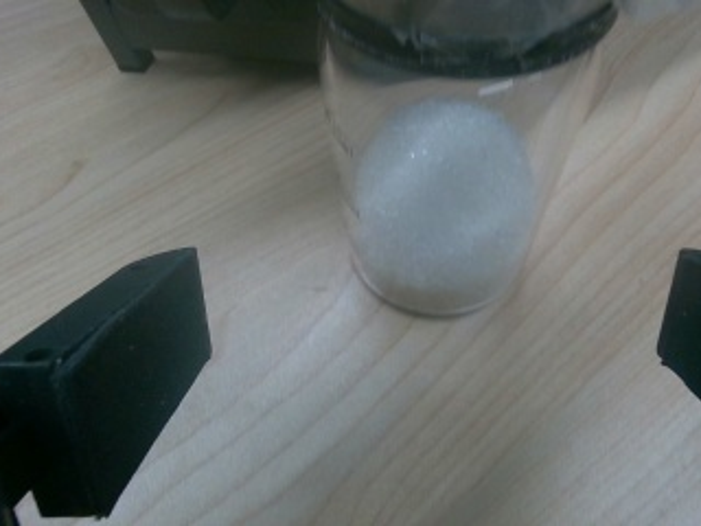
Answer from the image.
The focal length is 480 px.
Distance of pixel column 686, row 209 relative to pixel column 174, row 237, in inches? Around 7.8 inches, point to point.
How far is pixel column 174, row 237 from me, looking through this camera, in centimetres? I'd say 18.6 centimetres.
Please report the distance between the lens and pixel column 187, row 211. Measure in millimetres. Somewhere near 191 millimetres.
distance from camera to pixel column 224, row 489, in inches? 5.5 inches, roughly.
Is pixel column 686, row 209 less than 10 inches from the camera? Yes.
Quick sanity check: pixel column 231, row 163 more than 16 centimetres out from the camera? Yes.
